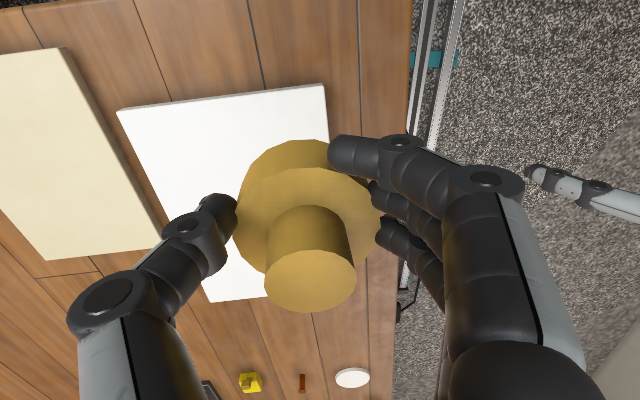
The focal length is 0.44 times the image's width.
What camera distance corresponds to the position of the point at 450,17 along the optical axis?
1.07 metres

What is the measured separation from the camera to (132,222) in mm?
488

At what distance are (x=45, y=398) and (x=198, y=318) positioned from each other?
60.1cm

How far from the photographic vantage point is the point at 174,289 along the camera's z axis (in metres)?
0.09

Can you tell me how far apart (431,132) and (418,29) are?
41.6 cm

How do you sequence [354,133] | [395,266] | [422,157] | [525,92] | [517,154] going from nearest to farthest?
1. [422,157]
2. [354,133]
3. [395,266]
4. [525,92]
5. [517,154]

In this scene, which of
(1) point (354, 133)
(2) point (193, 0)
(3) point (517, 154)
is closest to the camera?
(2) point (193, 0)

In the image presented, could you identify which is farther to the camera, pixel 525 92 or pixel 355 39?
pixel 525 92

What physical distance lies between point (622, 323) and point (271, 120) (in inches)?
128.74

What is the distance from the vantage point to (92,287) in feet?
0.28

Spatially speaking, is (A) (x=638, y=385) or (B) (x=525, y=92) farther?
(A) (x=638, y=385)

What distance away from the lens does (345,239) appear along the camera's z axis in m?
0.12

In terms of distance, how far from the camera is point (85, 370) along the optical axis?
6.7 centimetres

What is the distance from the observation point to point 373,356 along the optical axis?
78.8cm

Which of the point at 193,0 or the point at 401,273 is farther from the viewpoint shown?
the point at 401,273

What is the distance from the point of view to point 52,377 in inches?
30.25

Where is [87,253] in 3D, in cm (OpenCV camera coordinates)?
(-41.4, 9.5, 52.0)

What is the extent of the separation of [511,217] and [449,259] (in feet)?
0.05

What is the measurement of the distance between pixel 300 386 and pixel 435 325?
5.650 ft

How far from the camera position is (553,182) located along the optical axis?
29.5cm

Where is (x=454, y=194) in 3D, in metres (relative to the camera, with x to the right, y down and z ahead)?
(0.035, -0.001, 0.075)

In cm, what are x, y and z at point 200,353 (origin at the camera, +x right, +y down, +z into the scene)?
(-30.3, 38.9, 74.1)

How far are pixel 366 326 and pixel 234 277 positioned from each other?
0.35 metres
